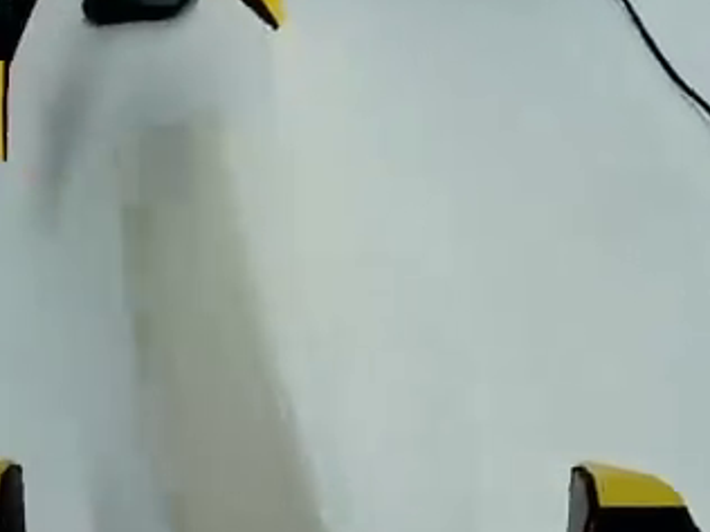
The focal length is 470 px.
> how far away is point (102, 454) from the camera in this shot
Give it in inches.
7.0 in
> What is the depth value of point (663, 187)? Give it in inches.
10.9 in
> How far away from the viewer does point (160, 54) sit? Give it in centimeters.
28.7 cm
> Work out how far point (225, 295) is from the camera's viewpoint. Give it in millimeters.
217 mm
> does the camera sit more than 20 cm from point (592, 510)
Nope
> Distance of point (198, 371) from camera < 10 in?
Yep
